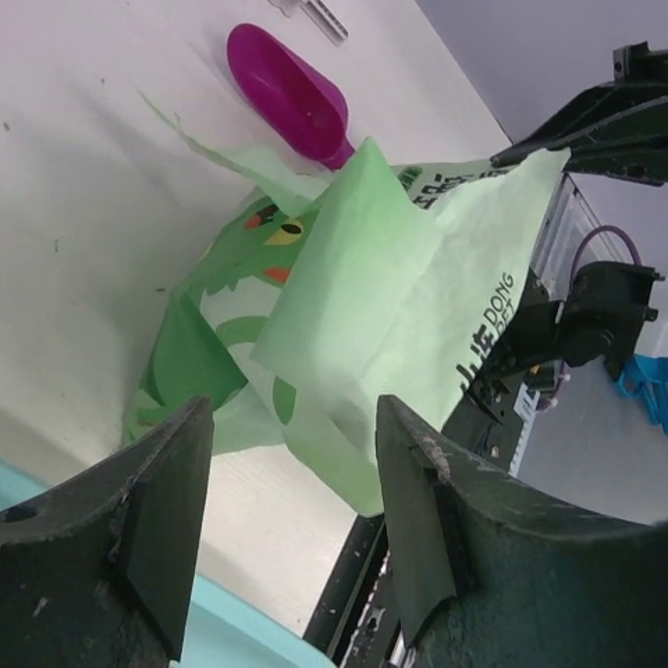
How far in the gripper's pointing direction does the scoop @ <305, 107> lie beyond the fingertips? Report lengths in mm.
~336mm
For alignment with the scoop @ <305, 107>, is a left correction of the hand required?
no
